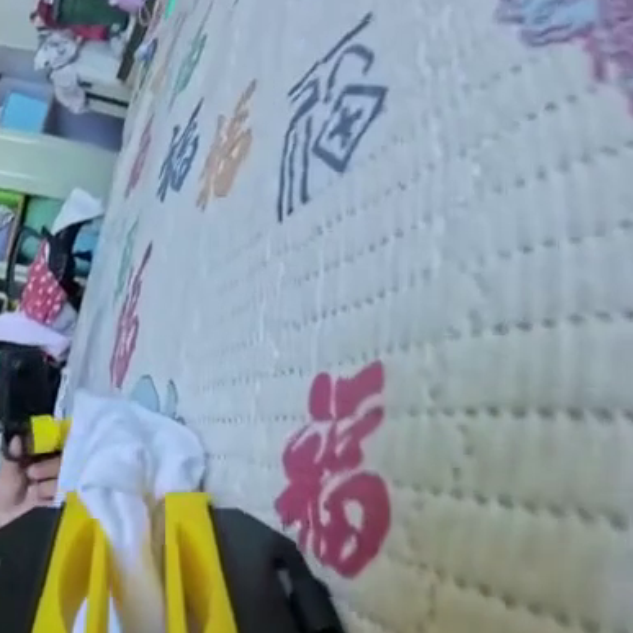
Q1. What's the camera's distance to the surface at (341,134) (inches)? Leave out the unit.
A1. 6.5

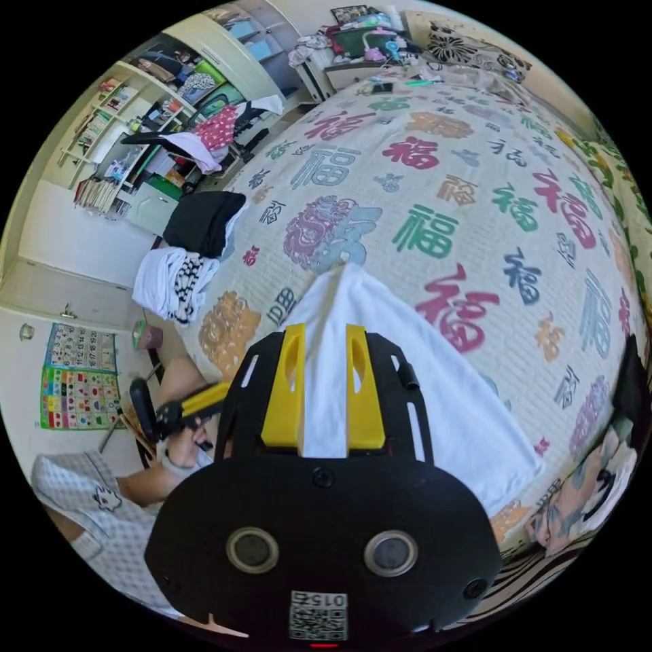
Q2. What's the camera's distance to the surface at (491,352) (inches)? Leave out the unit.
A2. 6.9

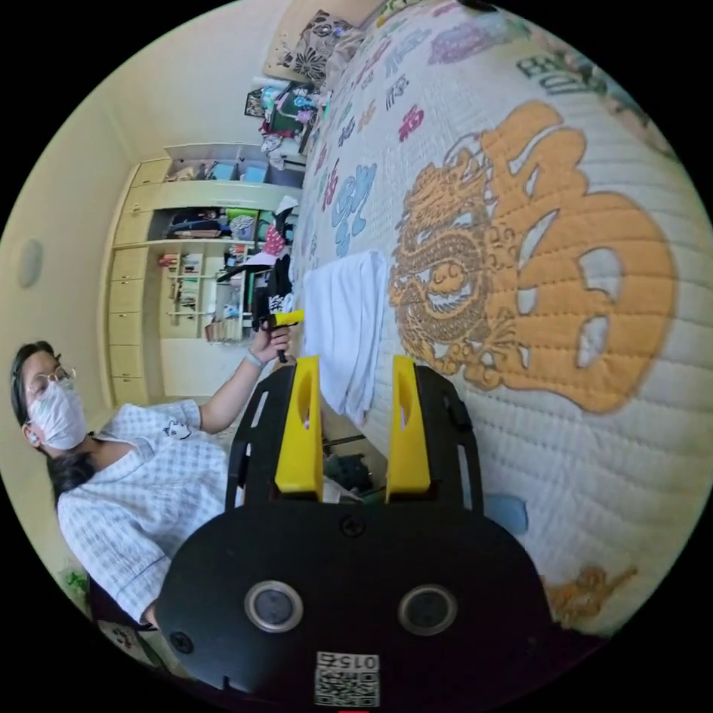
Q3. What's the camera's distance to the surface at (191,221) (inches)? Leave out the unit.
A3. 75.5

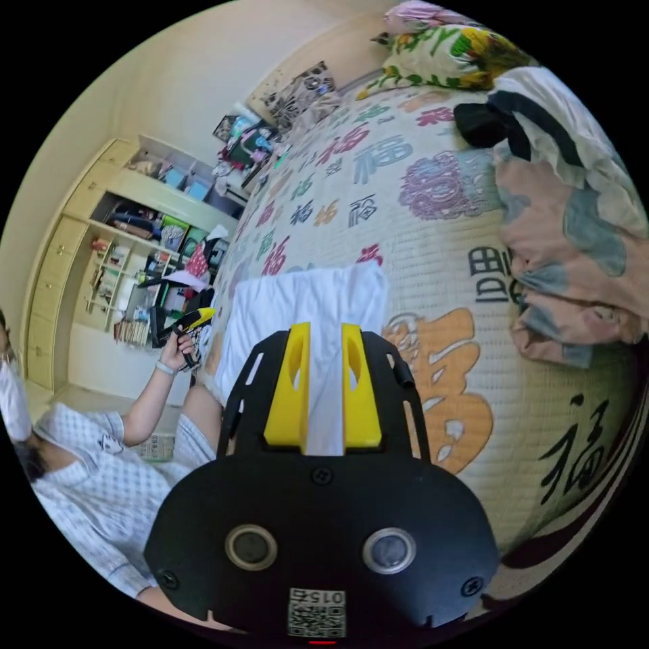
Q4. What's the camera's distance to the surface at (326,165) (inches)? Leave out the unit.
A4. 17.0

